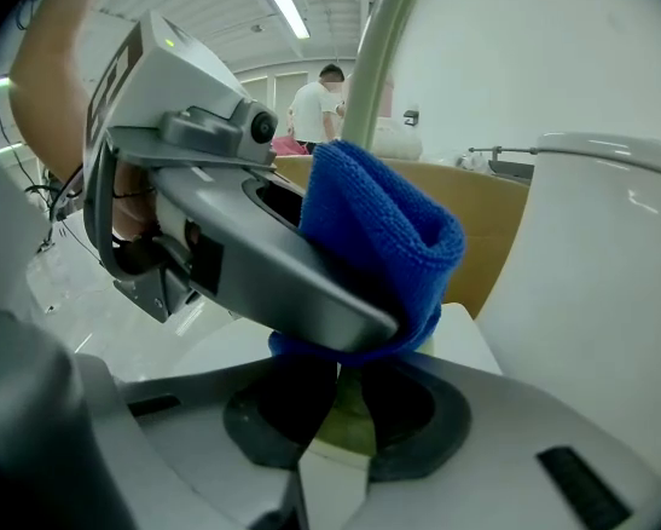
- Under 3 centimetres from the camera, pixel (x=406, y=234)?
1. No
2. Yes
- 1.
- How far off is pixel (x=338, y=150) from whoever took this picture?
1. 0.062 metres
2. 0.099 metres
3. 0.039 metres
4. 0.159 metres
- 1.
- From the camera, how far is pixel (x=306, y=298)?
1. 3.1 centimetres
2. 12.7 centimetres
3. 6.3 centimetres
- 3.
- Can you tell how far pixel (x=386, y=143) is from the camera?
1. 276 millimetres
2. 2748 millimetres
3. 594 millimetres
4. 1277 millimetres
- 1.
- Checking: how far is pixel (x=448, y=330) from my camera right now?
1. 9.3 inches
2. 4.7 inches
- 1.
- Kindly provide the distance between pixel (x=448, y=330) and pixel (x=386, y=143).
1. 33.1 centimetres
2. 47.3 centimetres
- 1.
